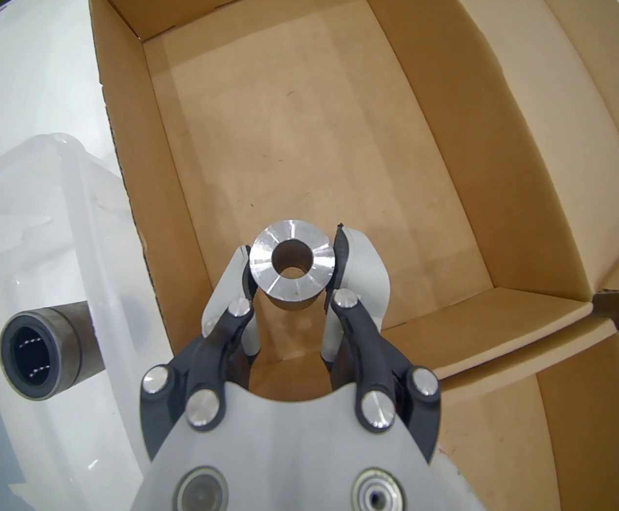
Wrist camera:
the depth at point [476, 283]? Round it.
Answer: It's roughly 17 cm from the lens.
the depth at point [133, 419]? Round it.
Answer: It's roughly 8 cm from the lens.
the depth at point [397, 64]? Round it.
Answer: It's roughly 18 cm from the lens.
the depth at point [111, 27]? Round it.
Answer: It's roughly 14 cm from the lens.
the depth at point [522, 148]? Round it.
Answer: It's roughly 12 cm from the lens.
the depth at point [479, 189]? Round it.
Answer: It's roughly 15 cm from the lens.
